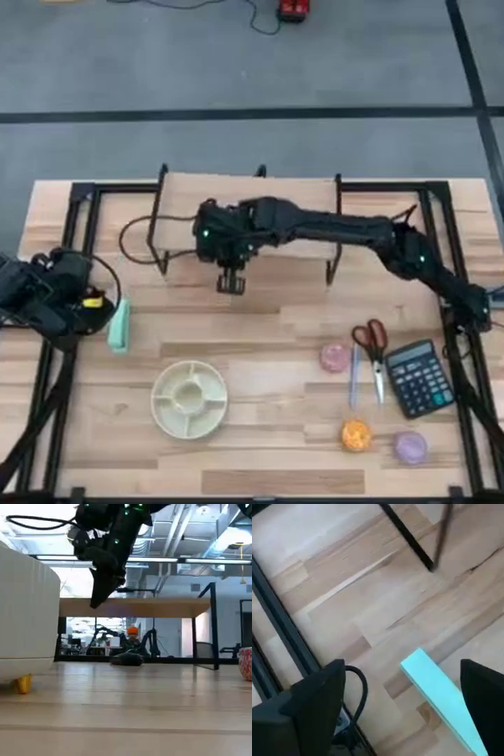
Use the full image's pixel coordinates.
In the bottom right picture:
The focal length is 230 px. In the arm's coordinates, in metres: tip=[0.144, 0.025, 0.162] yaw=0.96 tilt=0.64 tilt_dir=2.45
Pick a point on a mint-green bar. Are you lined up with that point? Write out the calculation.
Mint-green bar: pixel (441, 696)
Spot straight below the gripper: (385, 688)
Error right in the picture ≈ 0.051 m
Error up in the picture ≈ -0.010 m
Picture right, in the arm's axes = (cos(yaw), sin(yaw)) = (cos(0.96), sin(0.96)) = (0.574, 0.819)
Picture up, in the arm's axes = (-sin(yaw), cos(yaw)) = (-0.819, 0.574)
Move = error right × picture right + error up × picture up = 0.051 × (0.574, 0.819) + (-0.010) × (-0.819, 0.574) = (0.037, 0.036) m
New position = tip + move = (0.144, 0.025) + (0.037, 0.036) = (0.181, 0.061) m
Length of the move = √(0.037² + 0.036²) = 0.052 m
Lined up (within 0.02 m)? 0.052 ≥ 0.02, so no
